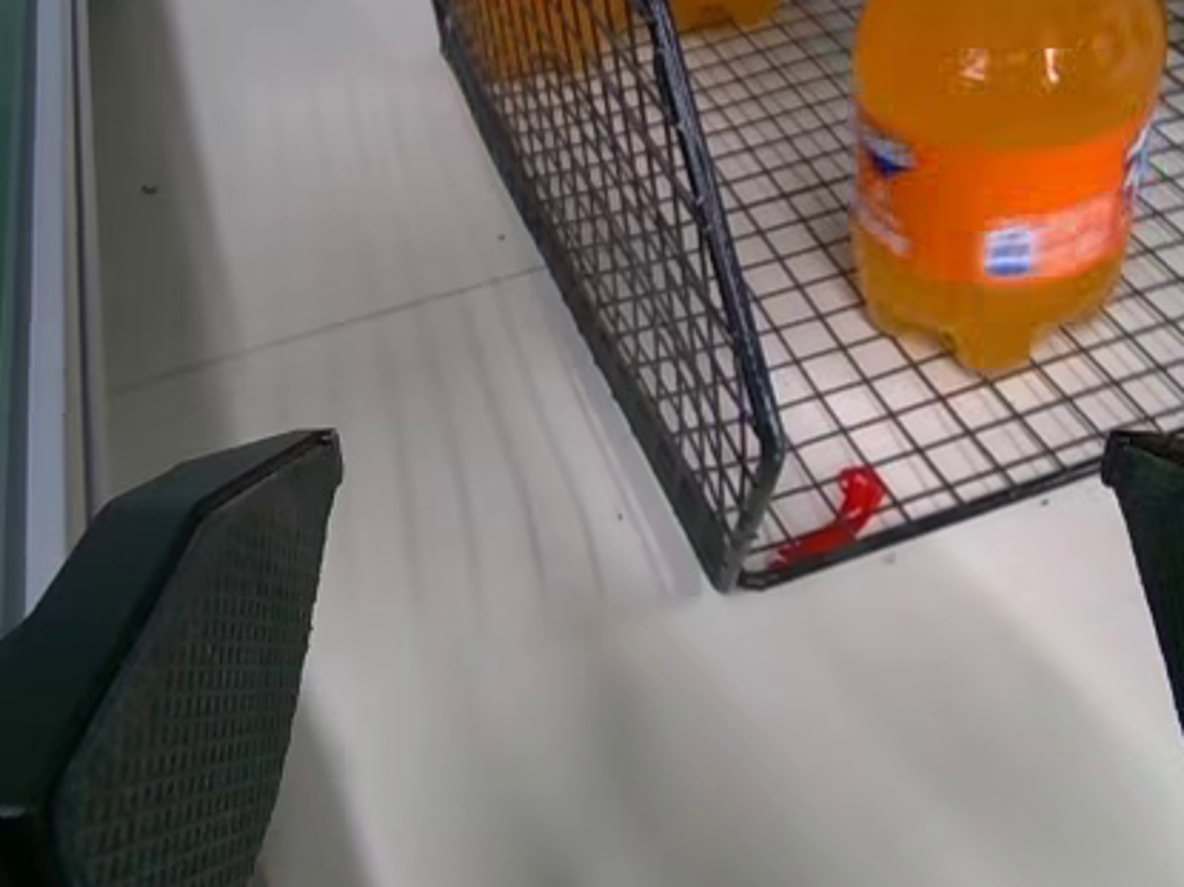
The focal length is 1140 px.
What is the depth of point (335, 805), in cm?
20.5
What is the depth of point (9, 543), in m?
0.161
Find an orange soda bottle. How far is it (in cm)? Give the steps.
Pixel: (1008, 61)
Edge pixels: (859, 34), (1159, 78)
Span in the image = √((1159 - 859)² + (78 - 34)²) = 303 px
Actual span ≈ 6.0 cm
Distance from the camera = focal length · actual span / span in the image = 1140 · 6.0 / 303 = 22.6 cm
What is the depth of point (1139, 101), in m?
0.224
